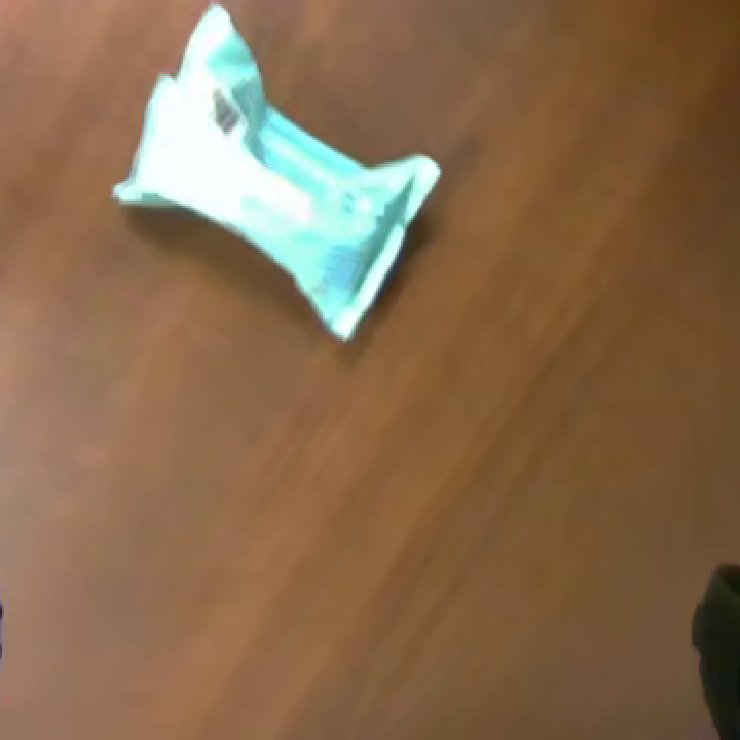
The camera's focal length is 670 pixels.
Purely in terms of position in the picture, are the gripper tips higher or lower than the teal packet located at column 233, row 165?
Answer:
lower
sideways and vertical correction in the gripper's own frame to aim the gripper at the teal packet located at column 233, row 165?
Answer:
left 52 mm, up 32 mm
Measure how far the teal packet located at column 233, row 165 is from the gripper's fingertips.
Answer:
around 197 mm
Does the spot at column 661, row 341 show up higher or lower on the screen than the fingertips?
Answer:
higher
